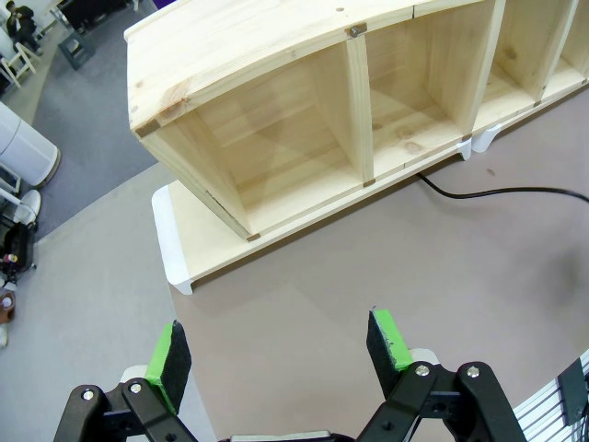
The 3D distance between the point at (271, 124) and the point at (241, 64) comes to 315 mm.
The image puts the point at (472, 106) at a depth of 410 mm.
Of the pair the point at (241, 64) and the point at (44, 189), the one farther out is the point at (44, 189).
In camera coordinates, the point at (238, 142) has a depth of 559 mm.
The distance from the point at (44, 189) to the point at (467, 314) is 2829 mm.
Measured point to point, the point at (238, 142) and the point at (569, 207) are 604 mm apart.
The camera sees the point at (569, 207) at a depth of 446 mm.
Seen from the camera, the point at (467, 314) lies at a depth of 437 mm.
